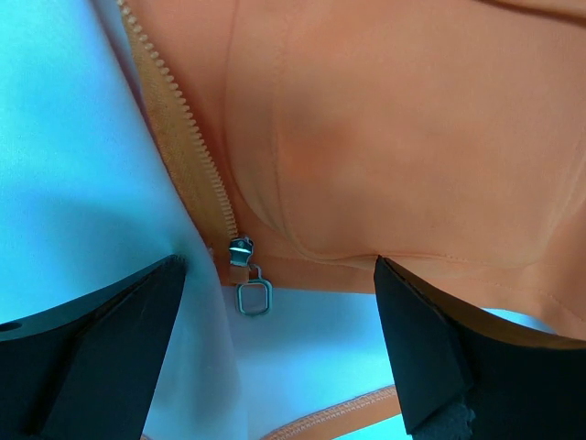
**Question:** Which side of the light zipper teeth near (200, 147) are the jaws on in the picture, left or right?
**Answer:** right

**Question:** If the pale zipper near (241, 249) marks the destination, how far should the light zipper teeth near (200, 147) travel left/right, up/down and forward/back as the camera sees it? [cm] Roughly is fine.
**Answer:** right by 1 cm; down by 4 cm; forward by 2 cm

